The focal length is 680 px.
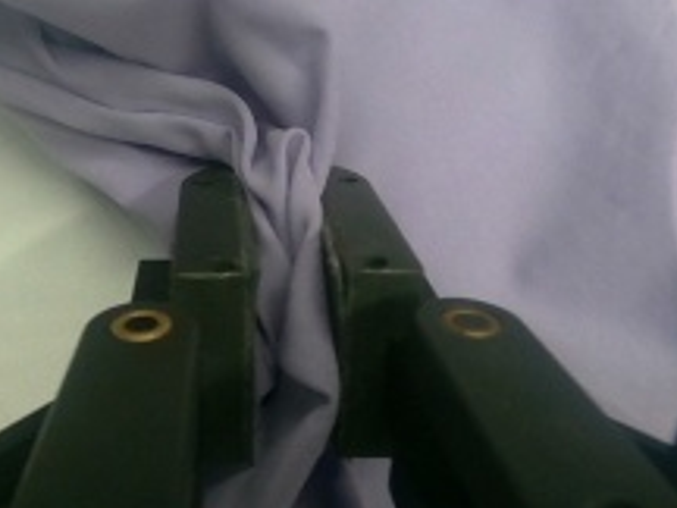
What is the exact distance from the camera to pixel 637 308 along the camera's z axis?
4.50 inches

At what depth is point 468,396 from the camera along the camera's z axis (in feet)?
0.226

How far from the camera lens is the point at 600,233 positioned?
0.376ft

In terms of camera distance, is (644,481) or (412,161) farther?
(412,161)

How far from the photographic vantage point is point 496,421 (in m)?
0.066

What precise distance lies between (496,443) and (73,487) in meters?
0.037

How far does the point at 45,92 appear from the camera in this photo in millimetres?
90

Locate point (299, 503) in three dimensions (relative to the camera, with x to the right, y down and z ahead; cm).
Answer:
(-0.6, 3.4, 9.2)

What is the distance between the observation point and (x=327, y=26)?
9.8 cm

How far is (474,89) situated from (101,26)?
2.30 inches

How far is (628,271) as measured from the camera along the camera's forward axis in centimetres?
11.5

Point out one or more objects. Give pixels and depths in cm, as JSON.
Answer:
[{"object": "lilac garment", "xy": [587, 127], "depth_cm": 11.7}]

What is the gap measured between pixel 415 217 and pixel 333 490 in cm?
4.2

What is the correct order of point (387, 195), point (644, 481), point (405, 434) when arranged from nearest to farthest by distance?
point (644, 481) → point (405, 434) → point (387, 195)

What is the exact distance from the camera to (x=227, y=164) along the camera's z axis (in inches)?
3.90

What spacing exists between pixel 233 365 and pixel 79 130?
40 millimetres

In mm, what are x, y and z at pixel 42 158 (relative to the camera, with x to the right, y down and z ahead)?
(-43, -14, 93)

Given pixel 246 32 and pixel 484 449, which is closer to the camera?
pixel 484 449
